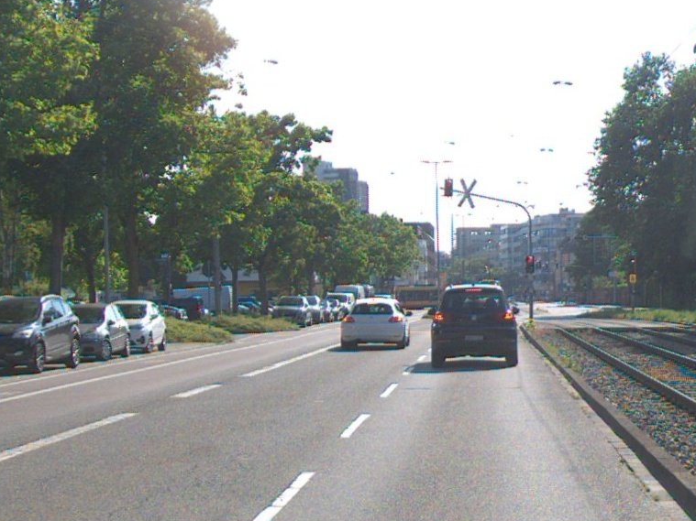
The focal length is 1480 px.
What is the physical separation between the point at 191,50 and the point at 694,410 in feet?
99.9

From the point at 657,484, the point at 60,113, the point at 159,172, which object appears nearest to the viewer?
the point at 657,484

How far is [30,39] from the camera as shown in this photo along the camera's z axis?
122 ft

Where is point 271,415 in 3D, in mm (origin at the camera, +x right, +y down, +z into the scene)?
(-894, 1754, 17658)

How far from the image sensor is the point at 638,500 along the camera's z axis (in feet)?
33.8

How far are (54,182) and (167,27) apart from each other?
5.76 meters

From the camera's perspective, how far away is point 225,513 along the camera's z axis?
10.1 metres

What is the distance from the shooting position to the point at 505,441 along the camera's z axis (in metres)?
14.4

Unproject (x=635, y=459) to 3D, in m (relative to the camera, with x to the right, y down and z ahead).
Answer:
(2.56, 1.69, 12.98)

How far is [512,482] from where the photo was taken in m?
11.5

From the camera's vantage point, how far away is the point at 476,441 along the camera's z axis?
1452 cm

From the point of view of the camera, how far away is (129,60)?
4674 centimetres

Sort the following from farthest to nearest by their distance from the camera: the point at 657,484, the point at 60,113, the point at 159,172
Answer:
the point at 159,172 → the point at 60,113 → the point at 657,484

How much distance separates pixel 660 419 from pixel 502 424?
1.75 metres

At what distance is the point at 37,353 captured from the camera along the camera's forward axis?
112 ft

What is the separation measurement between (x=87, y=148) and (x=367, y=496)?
1489 inches

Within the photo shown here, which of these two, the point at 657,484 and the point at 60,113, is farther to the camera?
the point at 60,113

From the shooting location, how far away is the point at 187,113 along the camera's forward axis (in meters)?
48.3

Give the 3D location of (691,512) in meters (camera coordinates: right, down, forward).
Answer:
(2.33, 1.63, 9.87)

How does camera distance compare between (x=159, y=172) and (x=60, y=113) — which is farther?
(x=159, y=172)

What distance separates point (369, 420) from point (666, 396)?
197 inches

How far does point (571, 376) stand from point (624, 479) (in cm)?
1322
